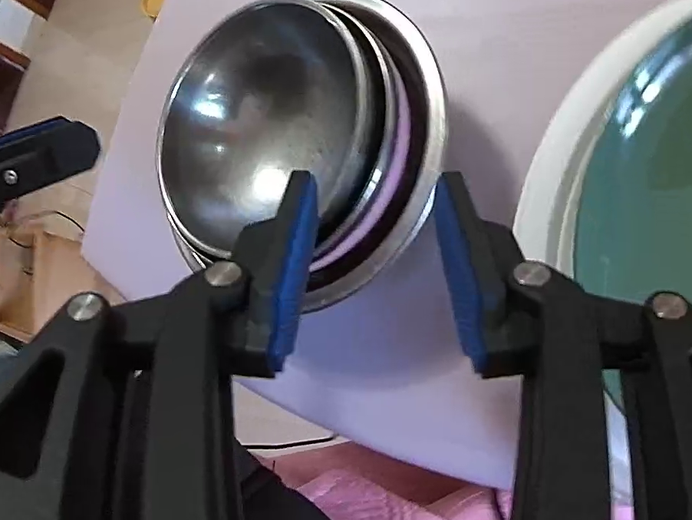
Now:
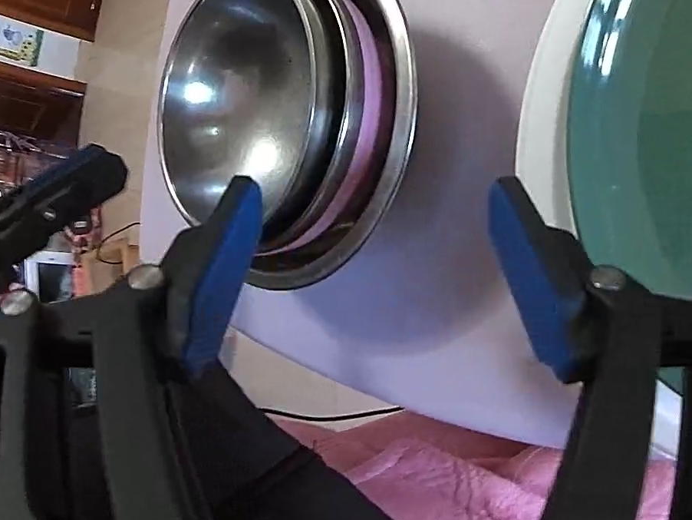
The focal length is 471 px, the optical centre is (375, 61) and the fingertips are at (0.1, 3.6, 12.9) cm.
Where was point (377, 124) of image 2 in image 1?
[401, 173]
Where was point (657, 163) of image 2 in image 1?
[644, 236]
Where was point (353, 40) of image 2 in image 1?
[393, 91]
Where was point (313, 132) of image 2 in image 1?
[349, 164]
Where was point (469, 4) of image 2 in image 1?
[488, 75]
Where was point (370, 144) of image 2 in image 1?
[392, 190]
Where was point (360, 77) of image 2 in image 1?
[396, 128]
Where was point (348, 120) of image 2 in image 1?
[381, 165]
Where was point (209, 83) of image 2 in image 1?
[223, 98]
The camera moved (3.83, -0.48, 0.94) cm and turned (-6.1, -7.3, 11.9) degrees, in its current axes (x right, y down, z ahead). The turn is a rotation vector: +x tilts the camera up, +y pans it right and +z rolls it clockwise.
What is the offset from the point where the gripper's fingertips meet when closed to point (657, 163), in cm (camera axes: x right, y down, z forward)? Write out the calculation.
Same point in image 1: (644, 236)
Lens distortion: too large to triangulate
Depth ≈ 12.3 cm
Right of the camera ≈ 8.7 cm
Down from the camera ≈ 3.1 cm
From the fingertips = (right, down, depth) - fingertips = (8.7, 3.1, 12.3) - (0.1, 3.6, 12.9) = (8.6, -0.5, -0.6) cm
Between the fingers? no
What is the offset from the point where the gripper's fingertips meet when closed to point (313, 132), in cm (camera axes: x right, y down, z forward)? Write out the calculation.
Same point in image 1: (349, 164)
Lens distortion: small
Corrected for the turn = (349, 164) rotated by (6.1, 7.3, -11.9) degrees = (425, 110)
Parallax in x = 425 - 313 = 112 px
Pixels from centre = 425 - 375 = 50 px
Depth = (focal length * move right - pixels from centre * move ahead) / parallax = (471 * 3.83 - 50 * 0.94) / 112 = (1803.93 - 47) / 112 = 1756.93 / 112 = 15.7 cm
Right of the camera = (x - centre x) * depth / focal length = (313 - 375) * 15.7 / 471 = -2.1 cm
Down from the camera = (y - centre y) * depth / focal length = (132 - 61) * 15.7 / 471 = 2.4 cm
From the fingertips = (right, down, depth) - fingertips = (-2.1, 2.4, 15.7) - (0.1, 3.6, 12.9) = (-2.2, -1.2, 2.8) cm
Between the fingers? no
